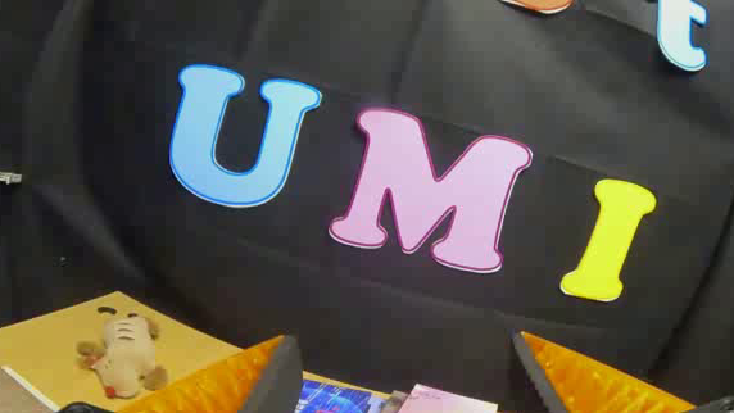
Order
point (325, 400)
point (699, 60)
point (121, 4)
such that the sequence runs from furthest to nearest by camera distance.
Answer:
point (121, 4), point (699, 60), point (325, 400)

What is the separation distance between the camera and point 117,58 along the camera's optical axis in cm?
94.4

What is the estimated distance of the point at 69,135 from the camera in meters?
0.979

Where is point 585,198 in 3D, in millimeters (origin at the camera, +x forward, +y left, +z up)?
(829, -473, 13)

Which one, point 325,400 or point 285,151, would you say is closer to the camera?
point 325,400

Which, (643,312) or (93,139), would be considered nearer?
(643,312)

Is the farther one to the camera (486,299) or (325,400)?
(486,299)

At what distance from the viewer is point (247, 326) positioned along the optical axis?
0.930 meters

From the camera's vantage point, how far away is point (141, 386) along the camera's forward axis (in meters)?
0.606

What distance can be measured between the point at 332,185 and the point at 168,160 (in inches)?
16.50

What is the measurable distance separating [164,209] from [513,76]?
881mm

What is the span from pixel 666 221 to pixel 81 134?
1555 millimetres

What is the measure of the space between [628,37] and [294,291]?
3.403 feet

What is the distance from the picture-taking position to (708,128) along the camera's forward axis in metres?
0.782

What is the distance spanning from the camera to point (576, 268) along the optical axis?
2.762ft

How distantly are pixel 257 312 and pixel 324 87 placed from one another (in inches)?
23.35

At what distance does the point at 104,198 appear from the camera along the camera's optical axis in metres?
0.987

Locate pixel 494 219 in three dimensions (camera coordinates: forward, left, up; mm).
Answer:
(845, -263, -35)

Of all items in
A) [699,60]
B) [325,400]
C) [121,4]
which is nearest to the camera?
[325,400]

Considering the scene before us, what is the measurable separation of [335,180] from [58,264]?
927 mm

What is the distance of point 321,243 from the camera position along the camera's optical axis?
887 mm

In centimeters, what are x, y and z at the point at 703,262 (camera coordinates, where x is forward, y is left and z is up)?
(81.6, -84.5, -19.0)

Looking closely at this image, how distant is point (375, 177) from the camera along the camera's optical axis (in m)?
0.867
